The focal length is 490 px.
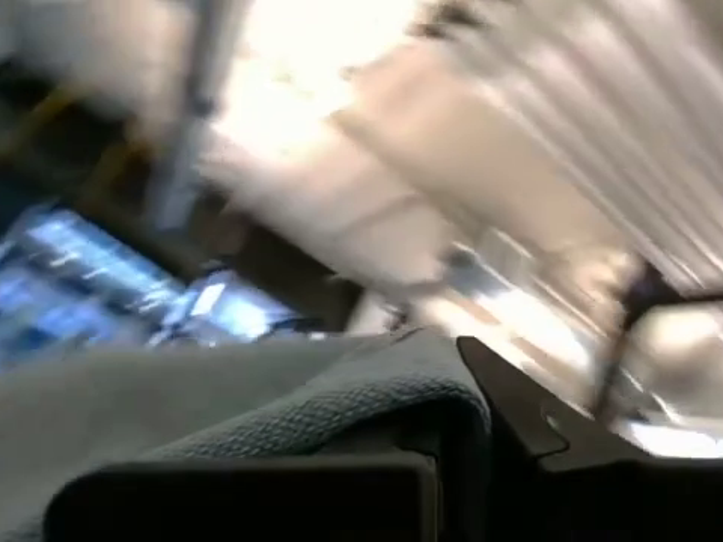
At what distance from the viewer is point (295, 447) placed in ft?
0.21

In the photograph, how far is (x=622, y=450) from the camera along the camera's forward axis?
2.17 inches

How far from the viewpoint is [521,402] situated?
2.77 inches

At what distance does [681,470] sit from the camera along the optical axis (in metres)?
0.03

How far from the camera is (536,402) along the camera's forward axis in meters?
0.07

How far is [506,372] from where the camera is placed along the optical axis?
0.08 meters

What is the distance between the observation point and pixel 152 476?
0.04 metres

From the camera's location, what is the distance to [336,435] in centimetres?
6.6

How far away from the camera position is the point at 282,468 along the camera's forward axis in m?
0.04
